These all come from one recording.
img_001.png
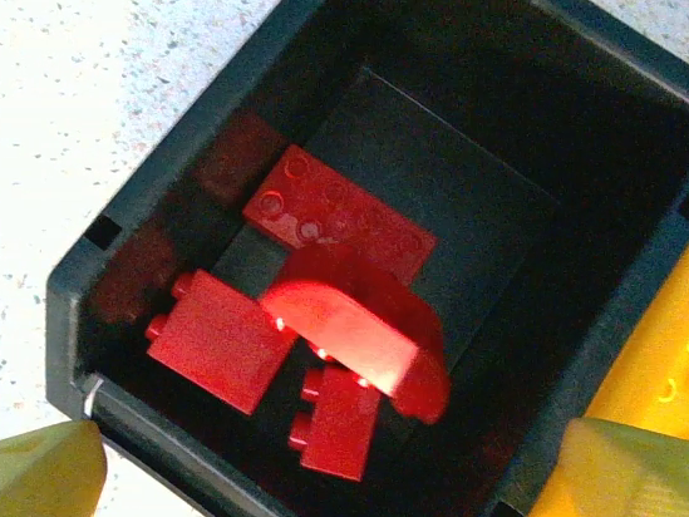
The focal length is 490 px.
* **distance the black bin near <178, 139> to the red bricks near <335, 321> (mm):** 67
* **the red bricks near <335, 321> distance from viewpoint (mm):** 146
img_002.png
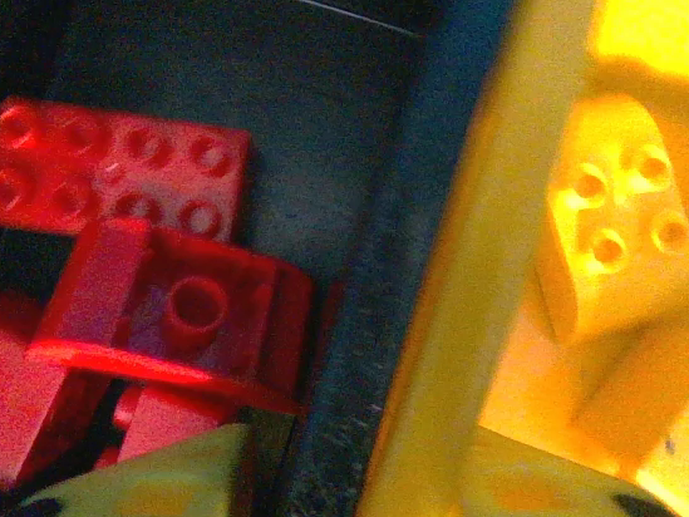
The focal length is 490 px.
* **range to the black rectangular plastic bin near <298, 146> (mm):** 141
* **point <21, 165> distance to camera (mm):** 115
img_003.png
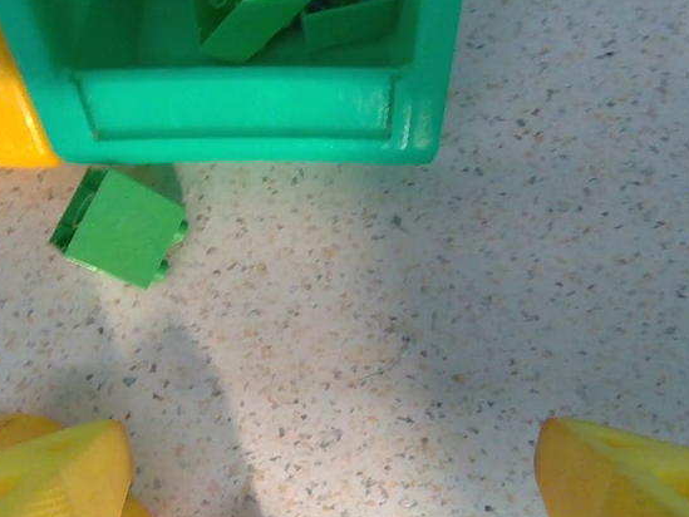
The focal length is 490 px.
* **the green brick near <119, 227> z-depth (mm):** 154
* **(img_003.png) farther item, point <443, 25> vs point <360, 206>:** point <360, 206>
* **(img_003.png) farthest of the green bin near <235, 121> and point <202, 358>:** point <202, 358>
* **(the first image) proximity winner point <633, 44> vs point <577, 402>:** point <577, 402>
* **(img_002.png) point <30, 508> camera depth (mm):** 59
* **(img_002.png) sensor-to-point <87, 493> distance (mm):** 62
